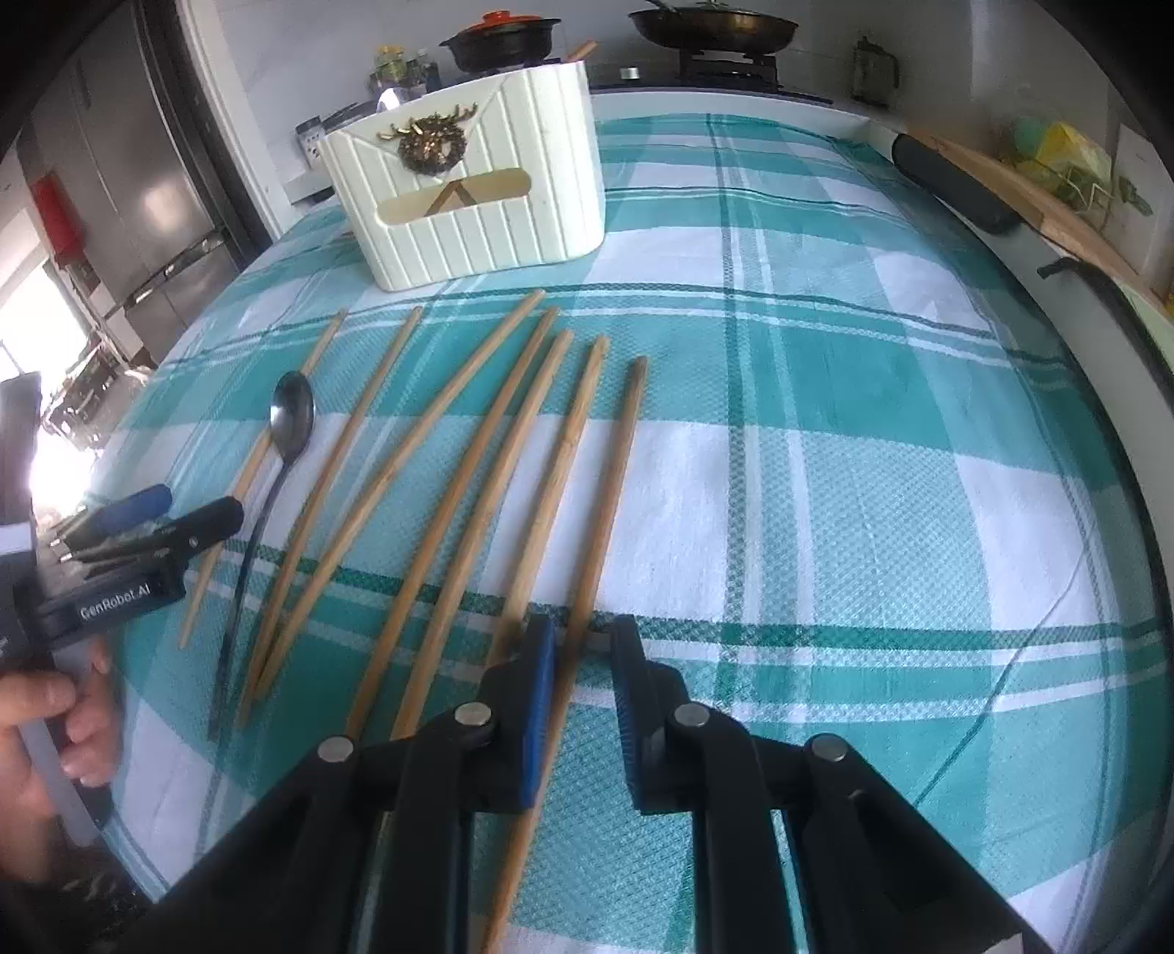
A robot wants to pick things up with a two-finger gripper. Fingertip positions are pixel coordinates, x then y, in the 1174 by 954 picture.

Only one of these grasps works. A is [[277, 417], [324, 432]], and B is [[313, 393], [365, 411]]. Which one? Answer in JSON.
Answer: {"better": "A", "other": "finger_hits_object"}

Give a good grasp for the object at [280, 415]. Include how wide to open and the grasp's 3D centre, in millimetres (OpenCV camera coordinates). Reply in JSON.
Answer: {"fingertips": [[254, 444], [354, 393]], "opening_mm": 68, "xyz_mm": [-141, -44, 194]}

